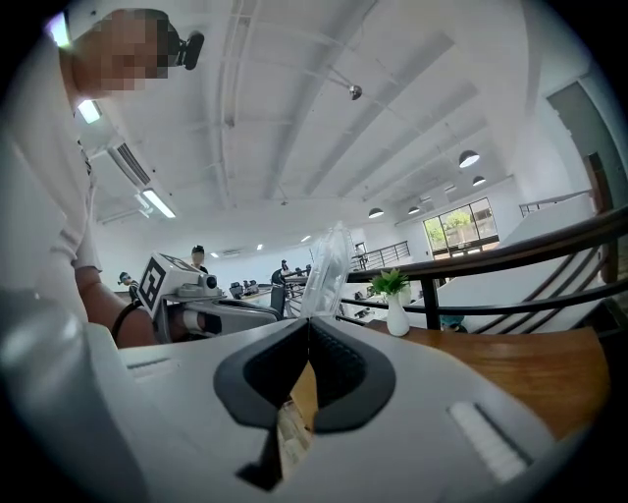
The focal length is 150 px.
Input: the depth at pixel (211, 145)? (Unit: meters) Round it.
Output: roughly 2.07 meters
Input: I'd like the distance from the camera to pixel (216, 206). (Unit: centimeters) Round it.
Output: roughly 426 centimeters
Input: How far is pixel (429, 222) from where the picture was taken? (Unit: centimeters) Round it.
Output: roughly 529 centimeters
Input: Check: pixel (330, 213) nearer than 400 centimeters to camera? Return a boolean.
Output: false
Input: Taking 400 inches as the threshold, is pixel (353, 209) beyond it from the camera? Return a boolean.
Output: false
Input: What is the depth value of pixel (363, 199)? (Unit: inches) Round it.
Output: roughly 240 inches
